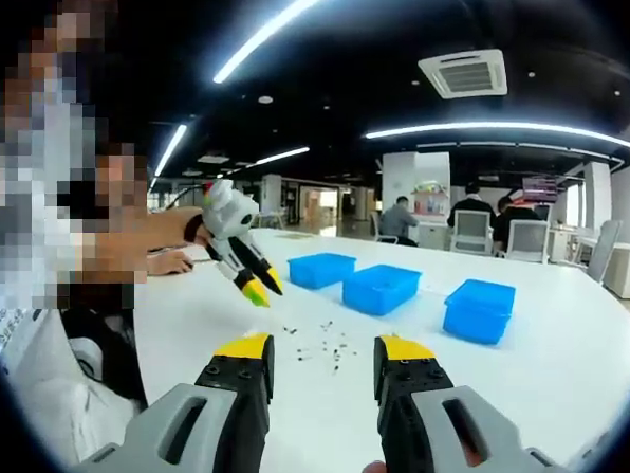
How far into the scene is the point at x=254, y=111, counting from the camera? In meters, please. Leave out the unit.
3.36

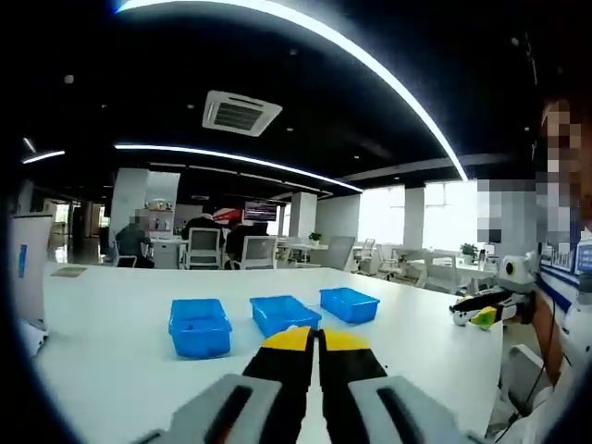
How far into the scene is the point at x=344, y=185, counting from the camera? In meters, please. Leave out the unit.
5.08

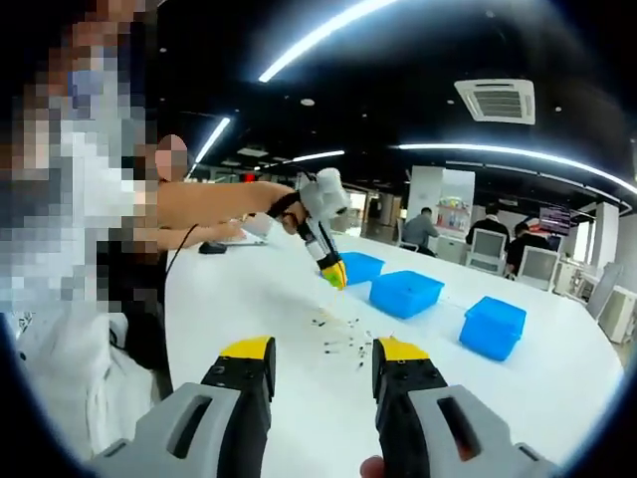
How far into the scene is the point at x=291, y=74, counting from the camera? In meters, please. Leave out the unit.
2.17

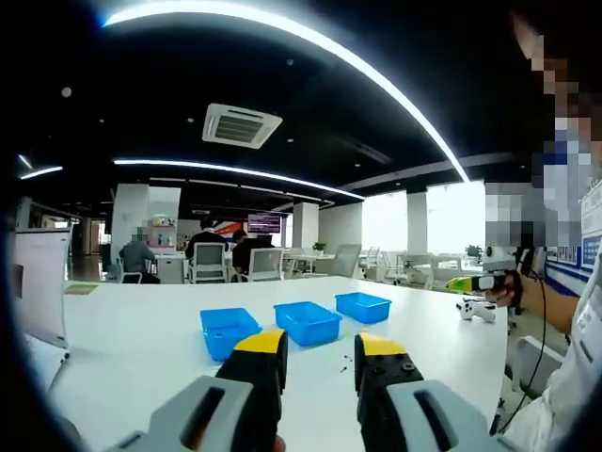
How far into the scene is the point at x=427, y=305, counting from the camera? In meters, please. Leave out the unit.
0.69

